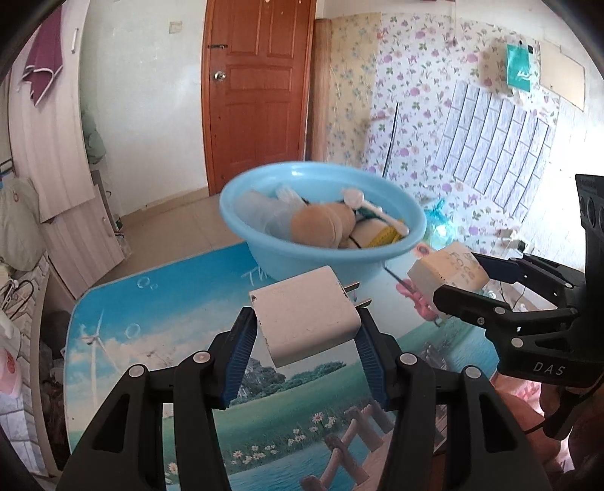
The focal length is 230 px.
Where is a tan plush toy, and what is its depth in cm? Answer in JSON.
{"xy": [319, 226], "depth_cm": 18.8}
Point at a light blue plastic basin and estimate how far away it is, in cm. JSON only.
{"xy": [319, 183], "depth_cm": 37.5}
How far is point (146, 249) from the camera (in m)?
1.11
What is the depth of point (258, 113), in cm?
147.1
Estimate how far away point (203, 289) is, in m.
0.27
